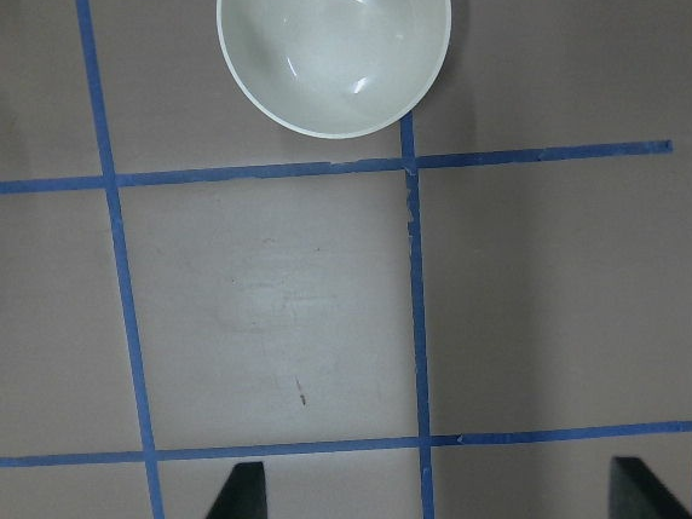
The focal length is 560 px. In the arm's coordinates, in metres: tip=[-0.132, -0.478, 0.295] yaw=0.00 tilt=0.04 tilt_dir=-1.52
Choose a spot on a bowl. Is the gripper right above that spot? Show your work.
Bowl: pixel (333, 51)
Where the gripper would land: (407, 284)
Error right in the picture ≈ -0.052 m
Error up in the picture ≈ 0.182 m
Picture right, in the arm's axes = (cos(yaw), sin(yaw)) = (cos(0.00), sin(0.00)) = (1.000, 0.000)
Picture up, in the arm's axes = (-sin(yaw), cos(yaw)) = (0.000, 1.000)
Move = error right × picture right + error up × picture up = -0.052 × (1.000, 0.000) + 0.182 × (0.000, 1.000) = (-0.052, 0.182) m
Target = tip + move = (-0.132, -0.478) + (-0.052, 0.182) = (-0.184, -0.296) m
Distance to move = √((-0.052)² + 0.182²) = 0.189 m
Lined up (within 0.02 m)? 0.189 ≥ 0.02, so no
